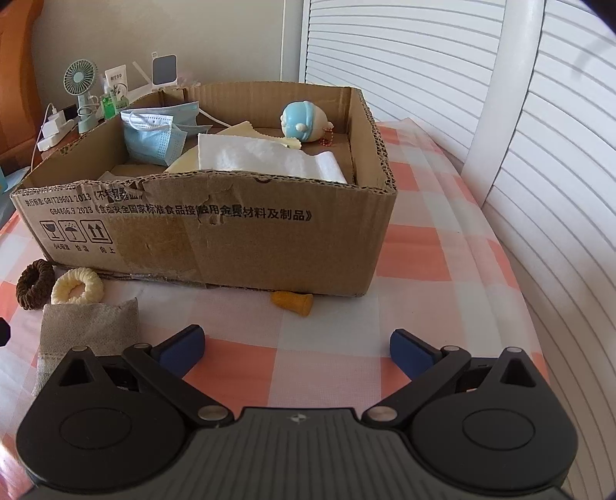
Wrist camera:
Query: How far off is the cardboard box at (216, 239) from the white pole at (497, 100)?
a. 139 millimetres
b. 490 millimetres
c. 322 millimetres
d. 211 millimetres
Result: c.
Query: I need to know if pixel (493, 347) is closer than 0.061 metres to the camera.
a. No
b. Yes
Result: a.
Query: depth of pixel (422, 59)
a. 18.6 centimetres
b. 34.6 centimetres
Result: b.
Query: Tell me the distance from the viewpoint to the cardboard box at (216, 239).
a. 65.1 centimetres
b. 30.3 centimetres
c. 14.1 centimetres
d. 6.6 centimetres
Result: c.
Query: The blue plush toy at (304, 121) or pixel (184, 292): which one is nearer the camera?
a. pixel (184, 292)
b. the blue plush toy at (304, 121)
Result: a.
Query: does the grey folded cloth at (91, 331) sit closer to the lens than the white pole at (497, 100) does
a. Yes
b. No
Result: a.
